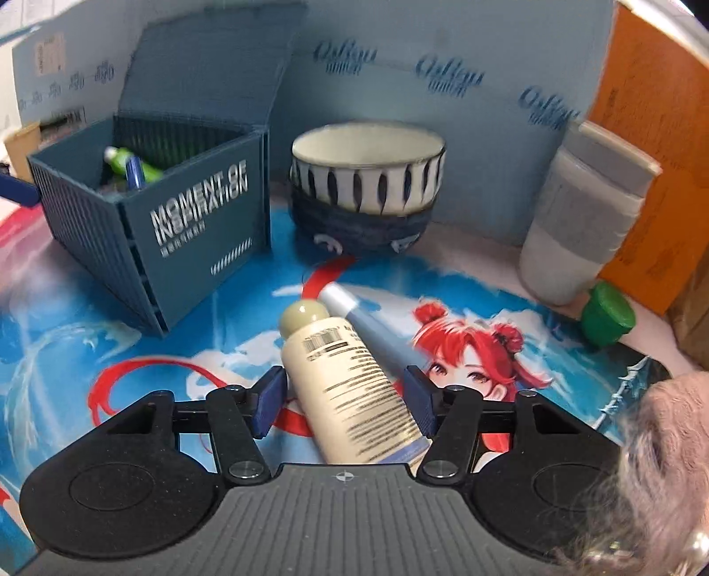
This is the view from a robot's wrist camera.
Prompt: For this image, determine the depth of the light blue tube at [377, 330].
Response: I'd estimate 180 millimeters.

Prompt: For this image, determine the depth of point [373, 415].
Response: I'd estimate 112 millimeters.

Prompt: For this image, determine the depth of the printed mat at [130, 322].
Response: I'd estimate 182 millimeters.

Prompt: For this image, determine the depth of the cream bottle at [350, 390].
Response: I'd estimate 117 millimeters.

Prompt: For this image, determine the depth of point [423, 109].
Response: I'd estimate 234 millimeters.

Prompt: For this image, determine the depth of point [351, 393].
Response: I'd estimate 117 millimeters.

